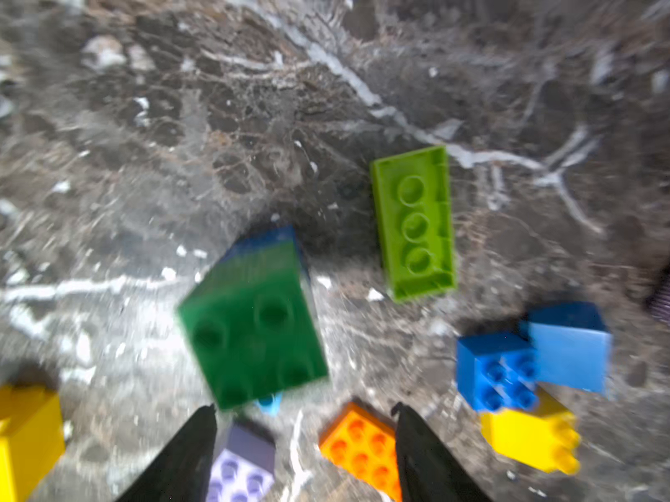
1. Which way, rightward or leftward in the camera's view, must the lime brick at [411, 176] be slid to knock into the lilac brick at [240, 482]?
leftward
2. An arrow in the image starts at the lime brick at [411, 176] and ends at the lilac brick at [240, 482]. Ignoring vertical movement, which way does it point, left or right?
left
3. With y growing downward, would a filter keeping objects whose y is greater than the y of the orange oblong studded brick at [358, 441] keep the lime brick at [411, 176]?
no
